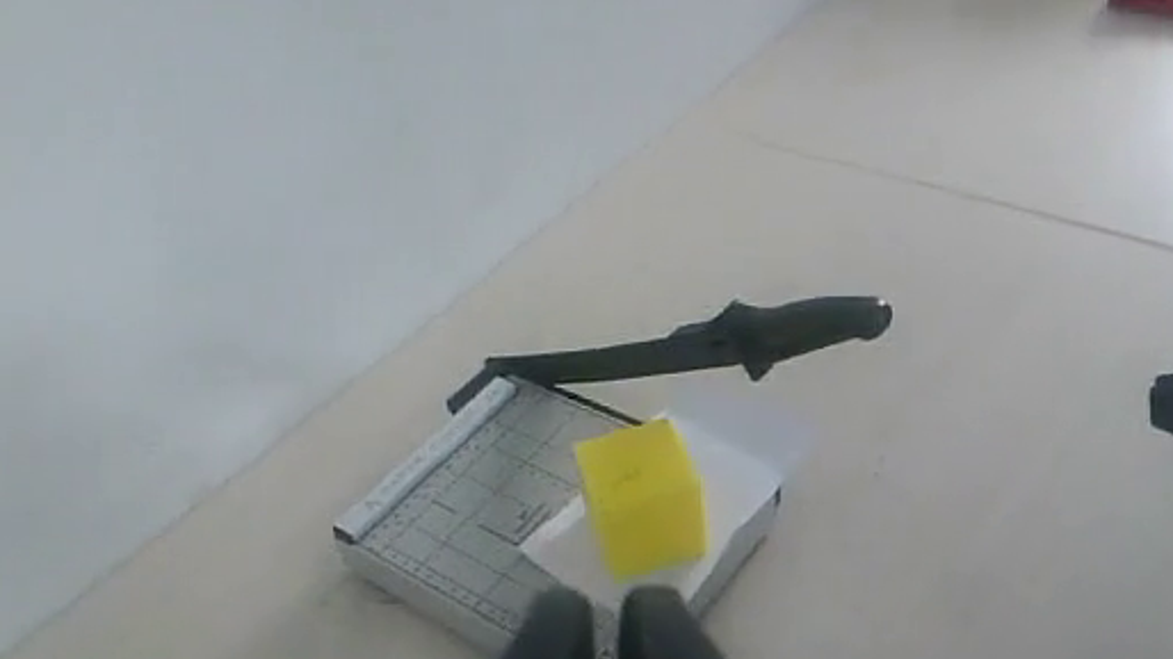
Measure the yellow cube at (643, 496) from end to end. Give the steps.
True size ~ 8.6 cm
Edge pixels: (624, 428), (663, 566)
Size in pixels = sqrt((663 - 624)**2 + (566 - 428)**2) = 143 px
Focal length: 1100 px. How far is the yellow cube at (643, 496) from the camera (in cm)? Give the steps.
Distance from the camera = focal length * true size / size in pixels = 1100 * 8.6 / 143 = 66.2 cm
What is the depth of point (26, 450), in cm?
67.6
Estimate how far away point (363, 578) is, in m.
0.725
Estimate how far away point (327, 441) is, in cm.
82.7
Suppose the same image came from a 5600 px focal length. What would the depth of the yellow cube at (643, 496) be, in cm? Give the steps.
Distance from the camera = focal length * true size / size in pixels = 5600 * 8.6 / 143 = 336.8 cm
